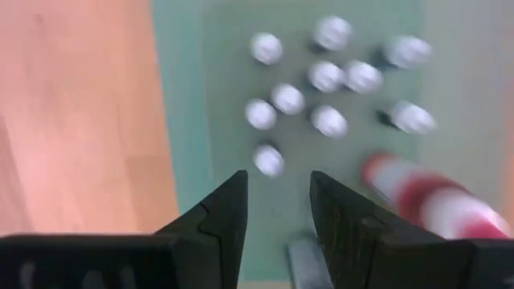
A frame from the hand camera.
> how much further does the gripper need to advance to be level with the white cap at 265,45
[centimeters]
About 7.1 cm along the axis.
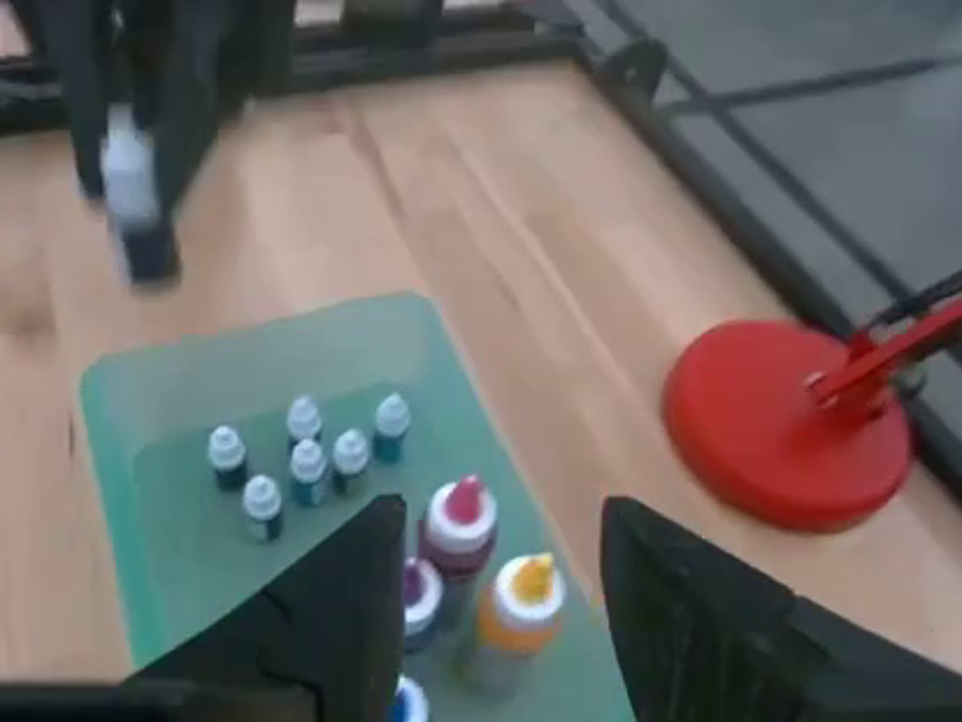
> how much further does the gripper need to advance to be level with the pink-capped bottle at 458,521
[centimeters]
About 17.9 cm along the axis.
